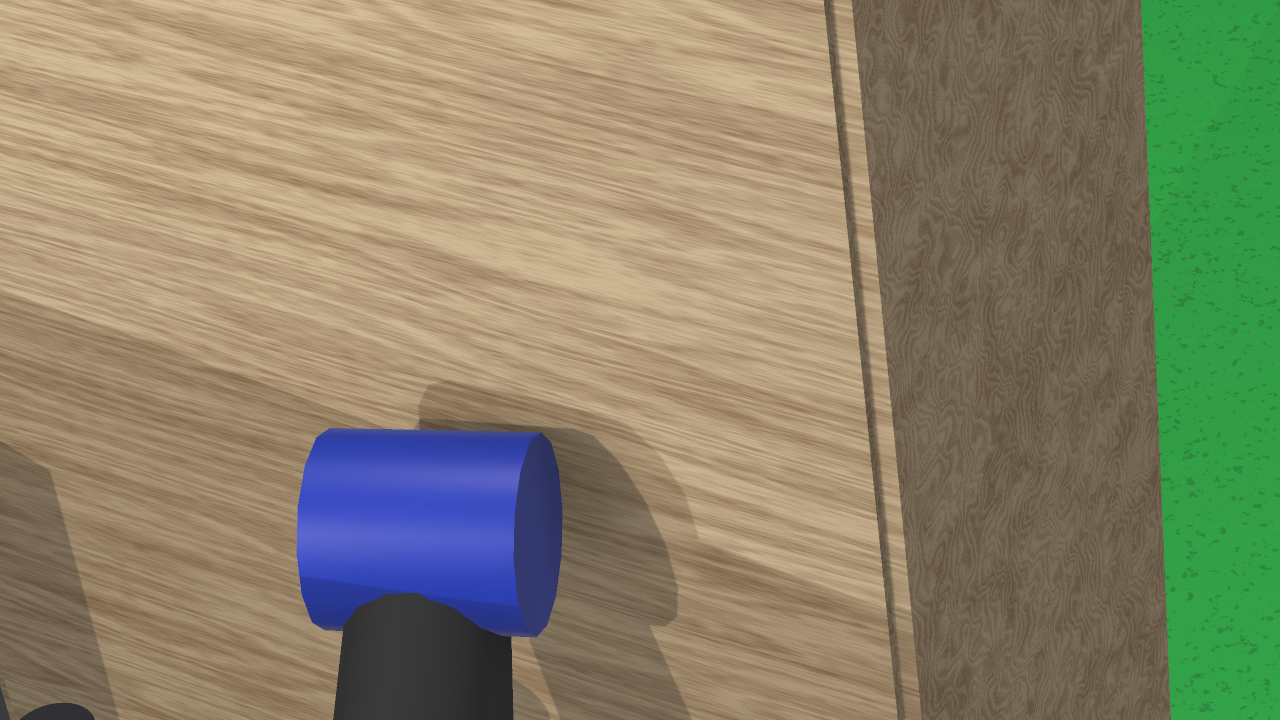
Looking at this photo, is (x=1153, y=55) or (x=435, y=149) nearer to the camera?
(x=435, y=149)

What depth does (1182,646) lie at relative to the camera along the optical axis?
274.6 cm

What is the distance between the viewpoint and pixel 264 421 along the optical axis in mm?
1414

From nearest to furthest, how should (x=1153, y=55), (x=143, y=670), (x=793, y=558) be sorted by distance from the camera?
(x=793, y=558), (x=143, y=670), (x=1153, y=55)

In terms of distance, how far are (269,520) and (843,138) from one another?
0.381 metres

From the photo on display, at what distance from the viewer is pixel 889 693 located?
130.9 cm

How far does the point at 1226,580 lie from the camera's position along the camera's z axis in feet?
9.186

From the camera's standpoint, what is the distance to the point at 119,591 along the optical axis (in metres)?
1.539

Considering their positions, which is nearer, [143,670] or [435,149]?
[435,149]

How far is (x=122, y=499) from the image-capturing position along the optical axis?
1.498 metres

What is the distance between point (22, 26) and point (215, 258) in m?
0.112

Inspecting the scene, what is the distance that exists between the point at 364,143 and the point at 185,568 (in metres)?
0.285

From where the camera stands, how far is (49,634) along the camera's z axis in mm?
1588

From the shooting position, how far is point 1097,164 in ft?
4.371

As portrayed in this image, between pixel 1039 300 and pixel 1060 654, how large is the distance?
0.562 feet

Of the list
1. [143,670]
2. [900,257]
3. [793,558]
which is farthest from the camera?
[143,670]

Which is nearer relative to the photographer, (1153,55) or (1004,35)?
(1004,35)

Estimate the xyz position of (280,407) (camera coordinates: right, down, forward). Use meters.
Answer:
(-0.139, 0.018, 1.403)

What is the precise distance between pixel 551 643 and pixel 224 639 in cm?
18.3

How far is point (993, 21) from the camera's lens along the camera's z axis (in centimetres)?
122.5

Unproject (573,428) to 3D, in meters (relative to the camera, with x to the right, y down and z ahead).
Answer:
(-0.024, 0.025, 1.317)

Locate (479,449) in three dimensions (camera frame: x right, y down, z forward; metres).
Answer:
(-0.057, 0.032, 1.289)

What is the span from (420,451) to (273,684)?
25.9cm
